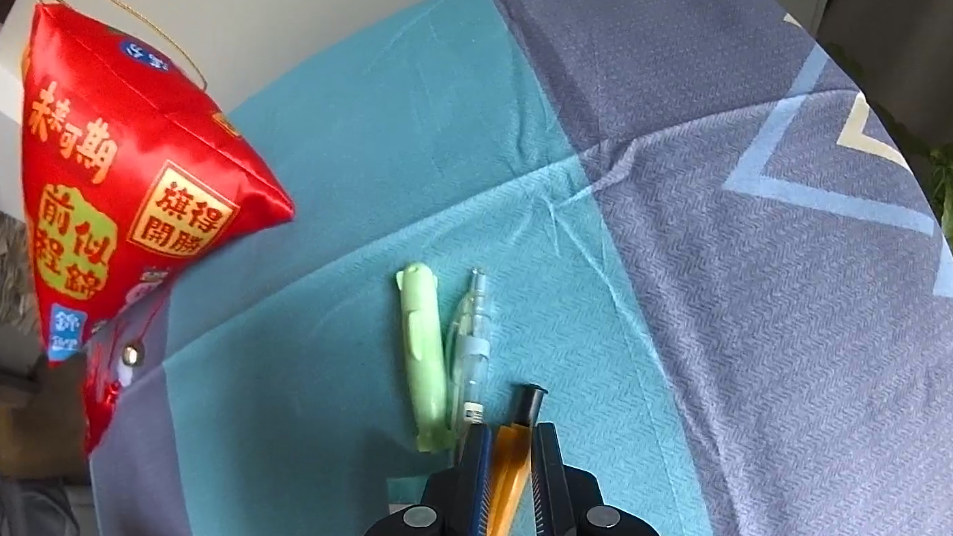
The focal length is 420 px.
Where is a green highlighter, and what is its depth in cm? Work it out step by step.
Position in the image: (424, 361)
Endpoints: (414, 263), (435, 450)
Apparent size = √((435 − 414)² + (450 − 263)²) = 188 px
Real size ≈ 6.7 cm
Depth = focal length × real size / apparent size = 420 × 6.7 / 188 = 15.0 cm
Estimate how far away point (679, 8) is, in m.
0.16
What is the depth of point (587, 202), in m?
0.15
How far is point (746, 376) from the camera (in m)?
0.12
